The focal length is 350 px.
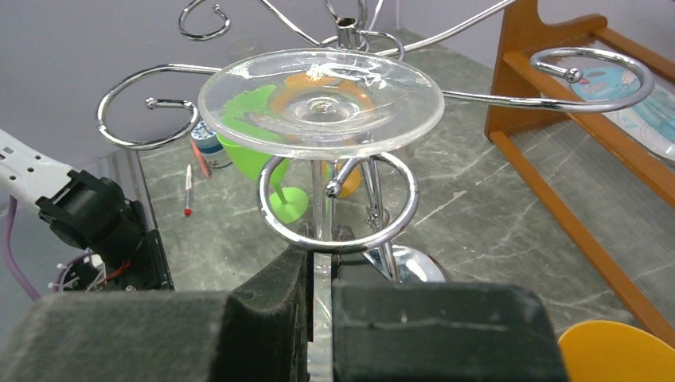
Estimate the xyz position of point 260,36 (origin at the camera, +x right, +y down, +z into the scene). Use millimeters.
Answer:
(-180, -331, 743)

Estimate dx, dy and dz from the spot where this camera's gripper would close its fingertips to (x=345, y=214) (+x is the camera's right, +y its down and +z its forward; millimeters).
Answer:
(8, 19, 374)

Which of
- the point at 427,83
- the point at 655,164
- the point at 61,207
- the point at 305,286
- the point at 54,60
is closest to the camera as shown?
the point at 305,286

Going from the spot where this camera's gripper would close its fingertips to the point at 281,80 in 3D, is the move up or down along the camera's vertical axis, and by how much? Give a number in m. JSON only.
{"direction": "up", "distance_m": 0.056}

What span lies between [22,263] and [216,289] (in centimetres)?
36.4

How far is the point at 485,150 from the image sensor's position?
56.1 centimetres

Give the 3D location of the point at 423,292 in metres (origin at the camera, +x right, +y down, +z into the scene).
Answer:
(0.008, 0.010, 0.034)

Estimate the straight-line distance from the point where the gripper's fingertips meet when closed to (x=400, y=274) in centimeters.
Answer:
29.7

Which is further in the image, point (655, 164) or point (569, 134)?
point (569, 134)

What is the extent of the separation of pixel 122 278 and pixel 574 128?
0.740m

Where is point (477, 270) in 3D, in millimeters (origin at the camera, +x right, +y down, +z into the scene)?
(168, 102, 430)

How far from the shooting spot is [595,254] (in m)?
0.398

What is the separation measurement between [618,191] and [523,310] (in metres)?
0.565

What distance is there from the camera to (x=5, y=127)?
0.608 m

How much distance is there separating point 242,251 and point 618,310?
0.472 m

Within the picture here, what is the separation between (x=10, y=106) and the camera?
1.945 ft

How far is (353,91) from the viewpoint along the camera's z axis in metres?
0.115

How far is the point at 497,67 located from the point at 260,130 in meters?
0.468

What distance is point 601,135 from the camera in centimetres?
33.6

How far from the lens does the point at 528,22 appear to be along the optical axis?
1.407 ft

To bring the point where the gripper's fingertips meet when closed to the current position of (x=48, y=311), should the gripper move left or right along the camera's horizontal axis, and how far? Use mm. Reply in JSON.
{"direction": "left", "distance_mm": 23}

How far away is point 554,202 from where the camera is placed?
17.84 inches

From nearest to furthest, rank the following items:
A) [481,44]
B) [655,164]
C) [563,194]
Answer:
[655,164], [563,194], [481,44]

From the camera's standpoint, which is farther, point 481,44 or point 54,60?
point 481,44

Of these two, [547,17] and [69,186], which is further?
[547,17]

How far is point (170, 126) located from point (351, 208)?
0.484 metres

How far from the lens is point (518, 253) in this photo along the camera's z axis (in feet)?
1.433
